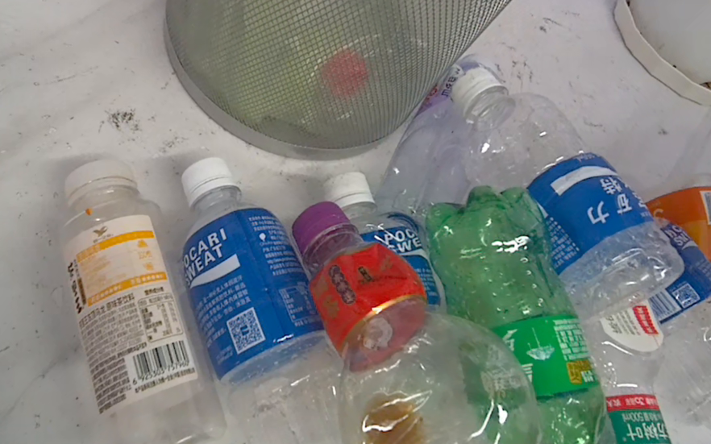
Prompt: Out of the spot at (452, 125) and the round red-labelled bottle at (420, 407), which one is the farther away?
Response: the spot at (452, 125)

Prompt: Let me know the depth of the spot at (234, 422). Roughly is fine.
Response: 305 mm

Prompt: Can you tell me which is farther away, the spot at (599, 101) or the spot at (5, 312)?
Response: the spot at (599, 101)

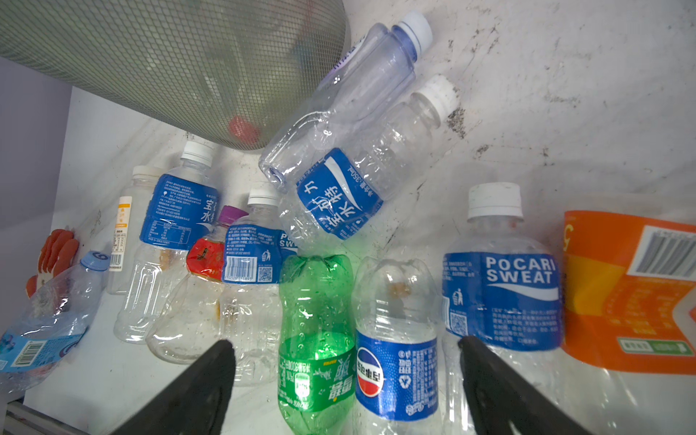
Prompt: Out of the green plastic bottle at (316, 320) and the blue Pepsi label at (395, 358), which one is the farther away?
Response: the green plastic bottle

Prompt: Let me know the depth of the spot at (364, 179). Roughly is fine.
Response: 178 mm

